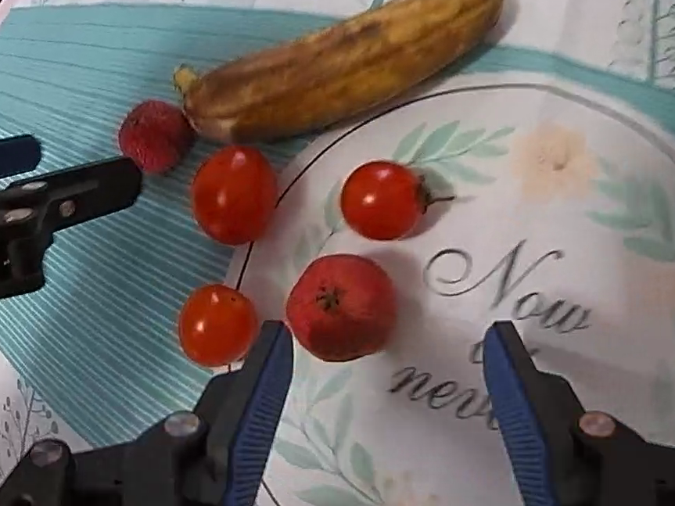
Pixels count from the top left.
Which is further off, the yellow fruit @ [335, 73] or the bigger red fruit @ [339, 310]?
The yellow fruit
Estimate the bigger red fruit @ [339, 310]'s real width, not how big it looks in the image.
Roughly 0.034 m
